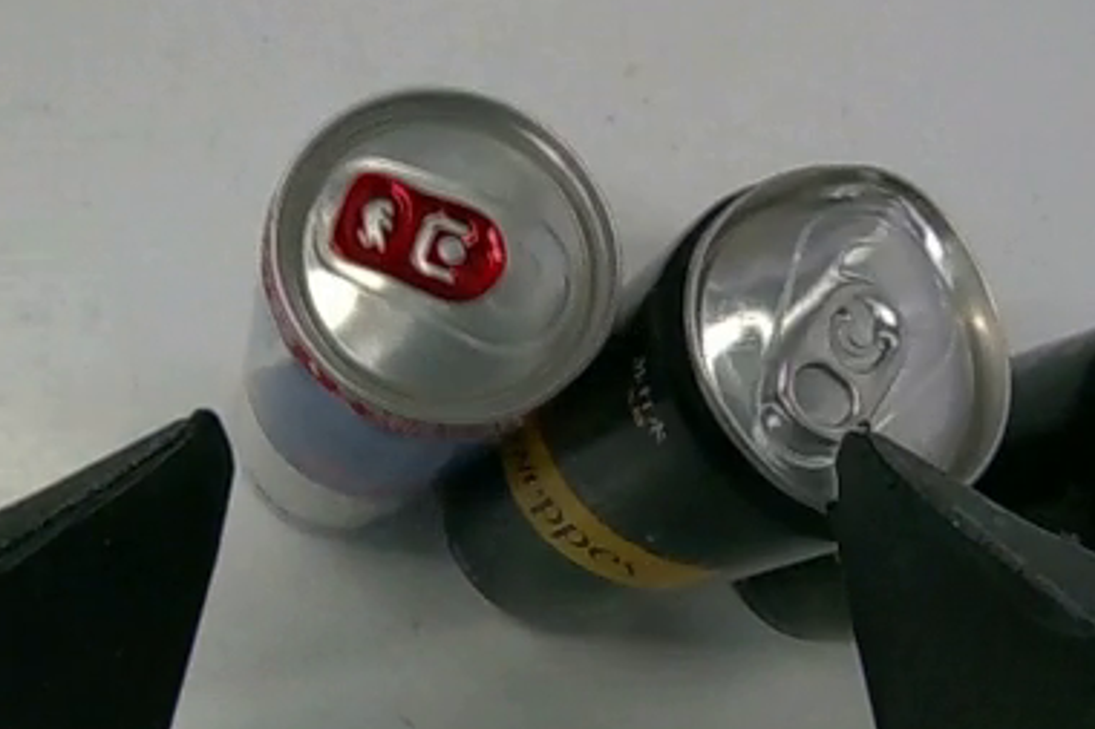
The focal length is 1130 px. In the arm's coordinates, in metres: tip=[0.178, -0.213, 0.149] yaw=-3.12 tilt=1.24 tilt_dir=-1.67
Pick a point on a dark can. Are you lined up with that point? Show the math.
Dark can: pixel (816, 312)
Where the gripper would land if lowered straight down: (352, 570)
Offset right in the picture ≈ 0.041 m
Offset up in the picture ≈ 0.023 m
Picture right, in the arm's axes = (cos(yaw), sin(yaw)) = (cos(-3.12), sin(-3.12)) = (-1.000, -0.022)
Picture up, in the arm's axes = (-sin(yaw), cos(yaw)) = (0.022, -1.000)
Move = offset right × picture right + offset up × picture up = 0.041 × (-1.000, -0.022) + 0.023 × (0.022, -1.000) = (-0.040, -0.024) m
Goal = tip + move = (0.178, -0.213) + (-0.040, -0.024) = (0.138, -0.237) m
Length of the move = √((-0.040)² + (-0.024)²) = 0.047 m
Lined up (within 0.02 m)? 0.047 ≥ 0.02, so no
